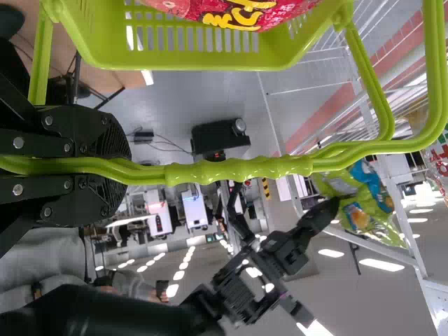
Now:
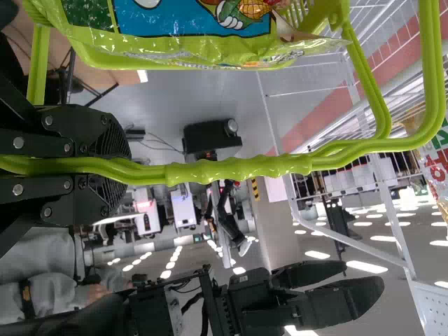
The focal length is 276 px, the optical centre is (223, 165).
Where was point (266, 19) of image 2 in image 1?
moved
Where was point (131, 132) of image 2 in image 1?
[139, 135]
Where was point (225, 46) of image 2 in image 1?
moved
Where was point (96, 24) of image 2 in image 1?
moved
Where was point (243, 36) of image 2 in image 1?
moved
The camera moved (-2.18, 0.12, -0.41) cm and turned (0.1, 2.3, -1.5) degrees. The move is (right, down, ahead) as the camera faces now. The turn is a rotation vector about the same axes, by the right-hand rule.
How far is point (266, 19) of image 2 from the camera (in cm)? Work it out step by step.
Same point in image 1: it moved, so can't triangulate
Depth ≈ 21.7 cm
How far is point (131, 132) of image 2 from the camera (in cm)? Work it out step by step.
Same point in image 1: (139, 135)
Lens distortion: small
Without the rotation = (139, 135) rotated by (-0.1, -2.3, 1.5) degrees = (128, 133)
Parallax in x = 128 − 131 = -3 px, too small to triangulate
Depth ≈ 260.4 cm
